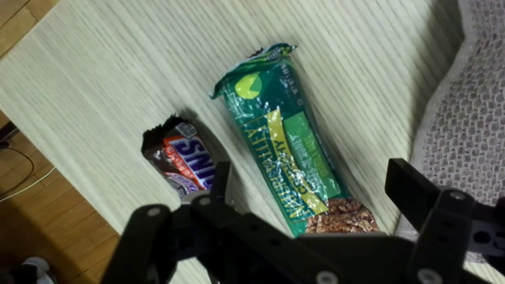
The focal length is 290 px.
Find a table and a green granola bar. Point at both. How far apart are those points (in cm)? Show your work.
Table: at (118, 90), depth ~ 17.8 cm
Green granola bar: at (282, 146), depth ~ 15.6 cm
Difference across the image ~ 10.5 cm
Depth difference = 17.8 - 15.6 = 2.2 cm
Straight-line distance = sqrt(difference across the image**2 + depth difference**2) = sqrt(10.5**2 + 2.2**2) = 10.7 cm
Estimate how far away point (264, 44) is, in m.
0.165
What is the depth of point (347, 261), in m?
0.083
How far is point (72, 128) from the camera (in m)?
0.188
